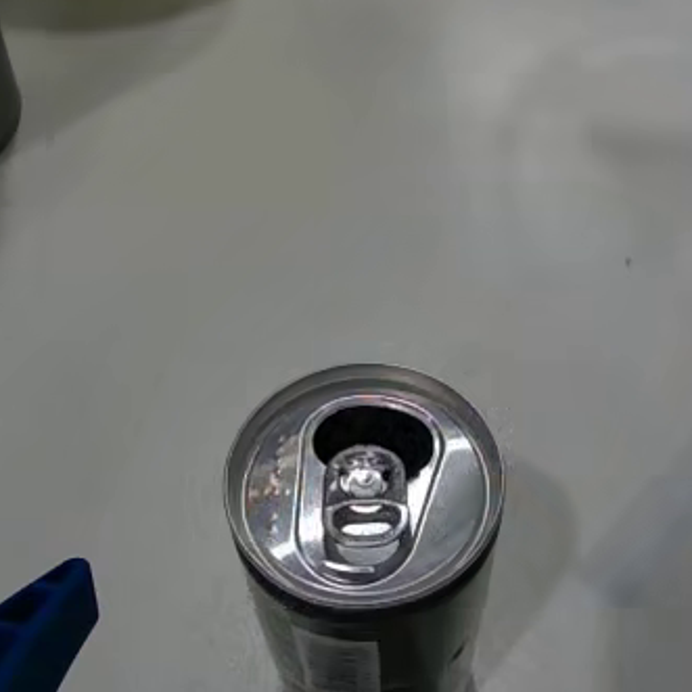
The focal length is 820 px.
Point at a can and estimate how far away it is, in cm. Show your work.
Position in the image: (362, 534)
Edge pixels: (254, 596), (498, 521)
Size in the image = √((498 - 254)² + (596 - 521)²) = 255 px
Actual size ≈ 4.6 cm
Distance = focal length × actual size / size in the image = 820 × 4.6 / 255 = 14.8 cm
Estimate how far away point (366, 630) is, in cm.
14.4
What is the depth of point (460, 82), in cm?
42.3
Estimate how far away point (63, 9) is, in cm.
47.0
